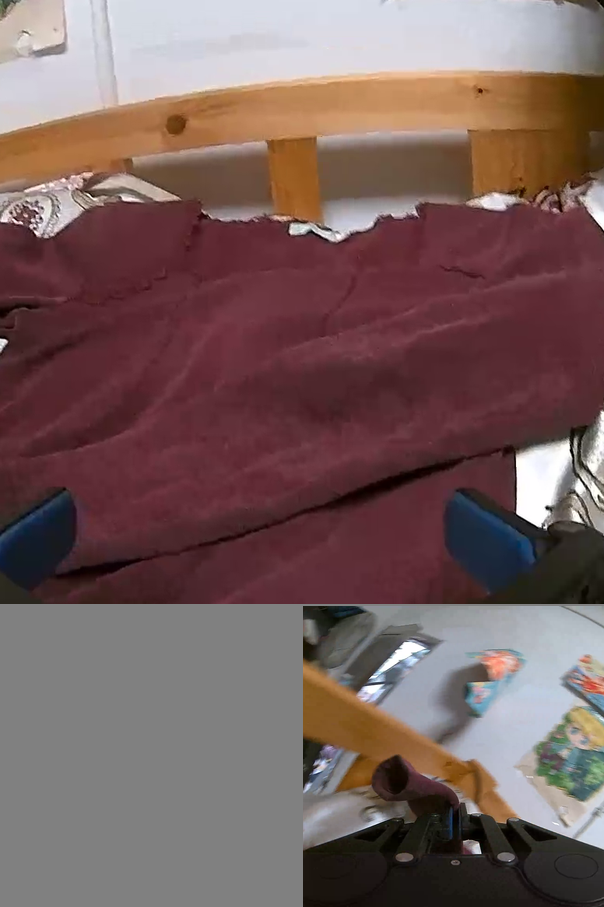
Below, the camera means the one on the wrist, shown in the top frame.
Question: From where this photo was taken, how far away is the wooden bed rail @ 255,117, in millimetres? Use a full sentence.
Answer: From the lens, the wooden bed rail @ 255,117 is about 529 millimetres away.

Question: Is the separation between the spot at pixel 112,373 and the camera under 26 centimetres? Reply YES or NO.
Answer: NO

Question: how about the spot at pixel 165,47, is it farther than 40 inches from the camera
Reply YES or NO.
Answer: NO

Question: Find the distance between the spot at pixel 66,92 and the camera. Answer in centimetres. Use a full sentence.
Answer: Looking through the camera, the spot at pixel 66,92 is about 60.2 centimetres away.

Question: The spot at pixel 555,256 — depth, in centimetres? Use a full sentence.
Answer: The camera is separated from the spot at pixel 555,256 by 35.7 centimetres.

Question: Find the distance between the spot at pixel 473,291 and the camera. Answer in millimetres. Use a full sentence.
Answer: Looking through the camera, the spot at pixel 473,291 is about 345 millimetres away.

